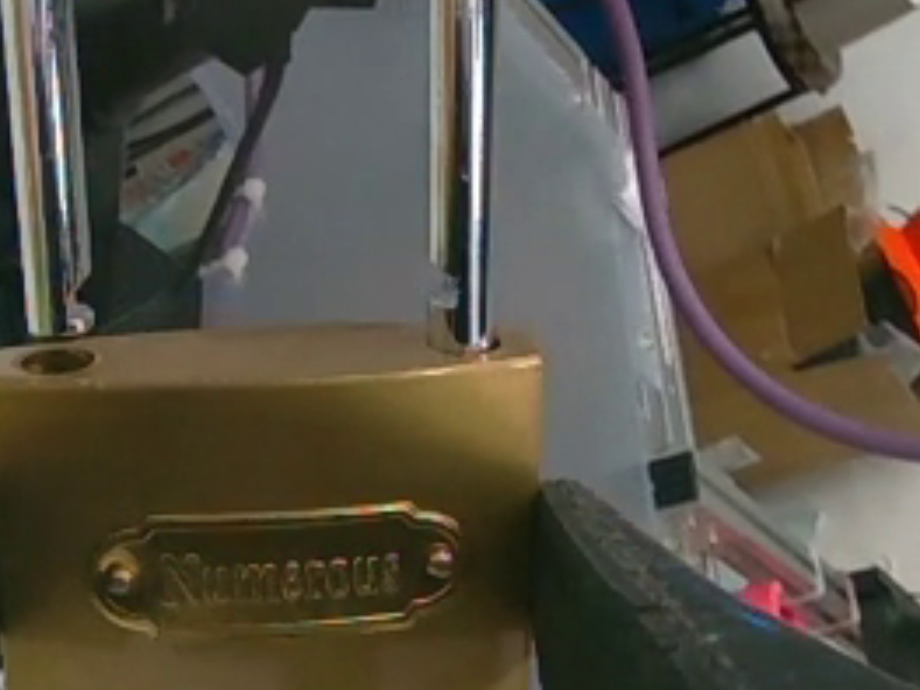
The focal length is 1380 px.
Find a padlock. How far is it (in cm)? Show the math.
Pixel: (260, 530)
Edge pixels: (12, 124), (487, 124)
Size in the image = 487 - 12 = 475 px
Physical size ≈ 4.9 cm
Depth = focal length · physical size / size in the image = 1380 · 4.9 / 475 = 14.2 cm
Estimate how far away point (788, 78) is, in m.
2.294
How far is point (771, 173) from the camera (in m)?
2.215
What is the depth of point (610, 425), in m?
0.747
